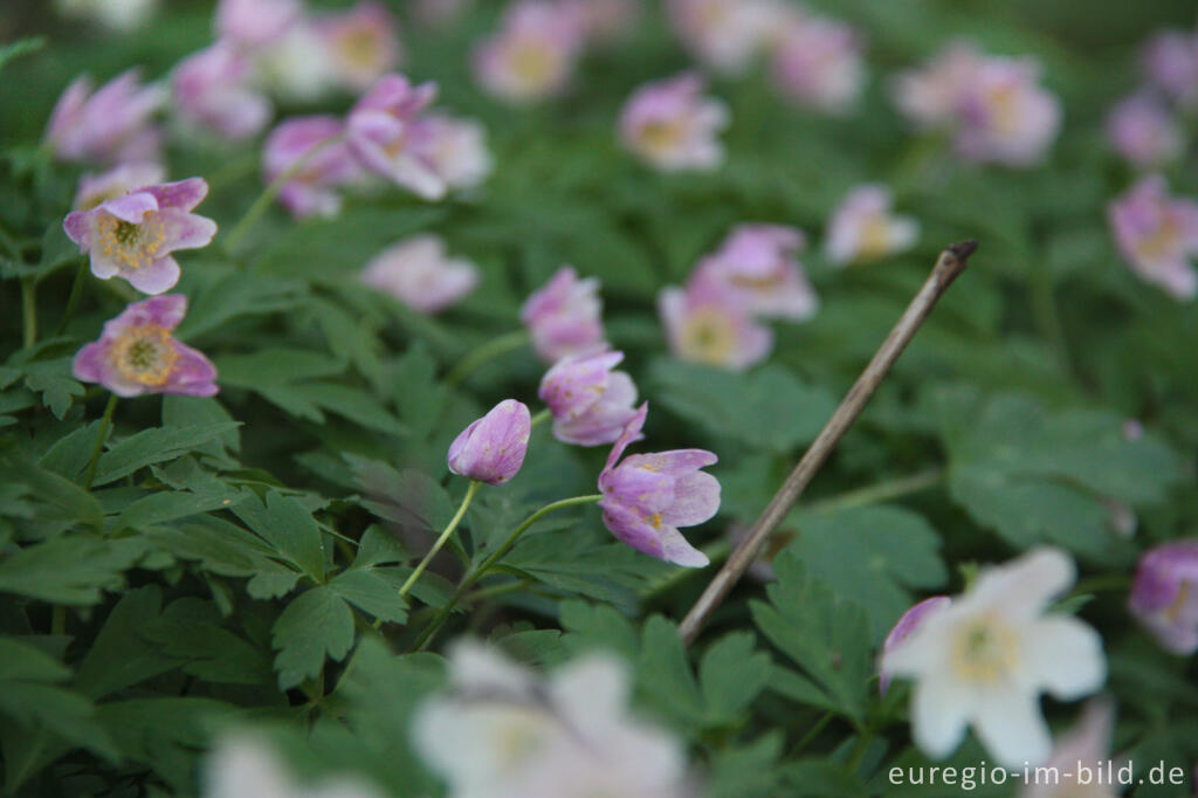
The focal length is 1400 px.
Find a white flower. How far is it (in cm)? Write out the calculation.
Pixel: (999, 661)
Edges: (920, 748), (1074, 568)
Apparent span = √((1074 - 920)² + (748 - 568)²) = 237 px
Real span ≈ 3.6 cm
Distance = focal length × real span / apparent span = 1400 × 3.6 / 237 = 21.3 cm
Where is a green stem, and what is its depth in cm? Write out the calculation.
Pixel: (493, 561)
Edges: (411, 649), (600, 494)
Apparent span = √((600 - 411)² + (649 - 494)²) = 244 px
Real span ≈ 4.3 cm
Distance = focal length × real span / apparent span = 1400 × 4.3 / 244 = 24.7 cm
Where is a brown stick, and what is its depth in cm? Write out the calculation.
Pixel: (830, 434)
Edges: (686, 642), (969, 240)
Apparent span = √((969 - 686)² + (642 - 240)²) = 492 px
Real span ≈ 9.2 cm
Distance = focal length × real span / apparent span = 1400 × 9.2 / 492 = 26.2 cm
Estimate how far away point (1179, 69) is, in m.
0.582
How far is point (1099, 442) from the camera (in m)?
0.347
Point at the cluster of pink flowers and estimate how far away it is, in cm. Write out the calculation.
Pixel: (983, 104)
Edges: (896, 76), (1057, 131)
Apparent span = √((1057 - 896)² + (131 - 76)²) = 170 px
Real span ≈ 6.0 cm
Distance = focal length × real span / apparent span = 1400 × 6.0 / 170 = 49.4 cm
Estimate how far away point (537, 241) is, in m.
0.391
